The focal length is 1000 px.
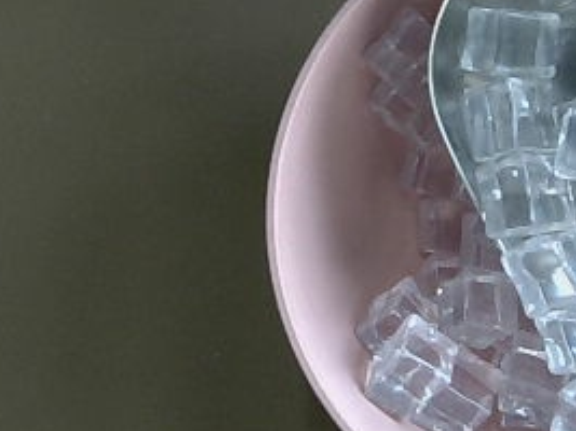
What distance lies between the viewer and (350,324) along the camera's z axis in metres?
0.339

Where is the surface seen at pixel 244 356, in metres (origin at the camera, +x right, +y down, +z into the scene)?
(-0.017, 0.056, 0.403)

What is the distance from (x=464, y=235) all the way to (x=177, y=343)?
129 millimetres

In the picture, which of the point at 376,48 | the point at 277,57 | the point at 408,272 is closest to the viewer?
the point at 376,48

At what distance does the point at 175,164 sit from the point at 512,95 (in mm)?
159

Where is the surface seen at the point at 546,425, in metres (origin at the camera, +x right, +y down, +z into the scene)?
(0.087, 0.071, 0.328)

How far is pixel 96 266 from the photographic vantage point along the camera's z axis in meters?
0.415

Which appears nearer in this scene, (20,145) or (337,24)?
(337,24)

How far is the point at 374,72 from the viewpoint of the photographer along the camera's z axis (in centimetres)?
33.2

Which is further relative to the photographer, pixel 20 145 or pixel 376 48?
pixel 20 145

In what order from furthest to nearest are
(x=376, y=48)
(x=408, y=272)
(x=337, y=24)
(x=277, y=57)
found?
(x=277, y=57), (x=408, y=272), (x=376, y=48), (x=337, y=24)

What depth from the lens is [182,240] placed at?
16.10 inches

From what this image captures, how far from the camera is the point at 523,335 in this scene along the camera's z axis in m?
0.324

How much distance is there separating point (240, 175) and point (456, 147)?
0.125 m

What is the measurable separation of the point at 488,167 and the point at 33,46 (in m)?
0.211

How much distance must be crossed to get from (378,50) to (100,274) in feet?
0.518

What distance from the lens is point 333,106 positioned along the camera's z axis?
323 millimetres

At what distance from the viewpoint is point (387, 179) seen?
1.204 ft

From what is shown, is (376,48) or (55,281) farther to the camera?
(55,281)

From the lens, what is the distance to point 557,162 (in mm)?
296

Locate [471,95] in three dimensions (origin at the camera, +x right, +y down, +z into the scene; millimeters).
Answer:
(56, -37, 301)

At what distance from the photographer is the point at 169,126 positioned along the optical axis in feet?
1.349

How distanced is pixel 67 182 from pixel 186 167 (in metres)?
0.049
